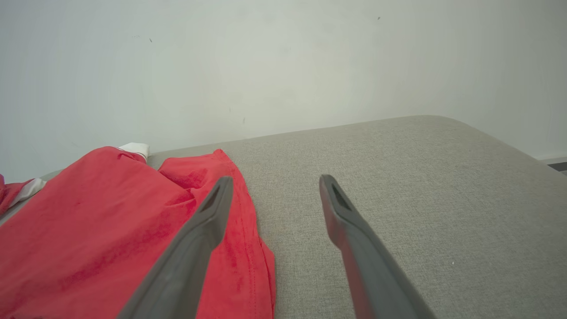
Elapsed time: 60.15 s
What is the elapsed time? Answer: 60.15 s
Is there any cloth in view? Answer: Yes, there is.
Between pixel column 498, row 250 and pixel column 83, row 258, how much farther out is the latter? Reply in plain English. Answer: That's about 4.3 cm.
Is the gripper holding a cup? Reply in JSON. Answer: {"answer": "no"}
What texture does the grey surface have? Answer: Fine, speckled weave
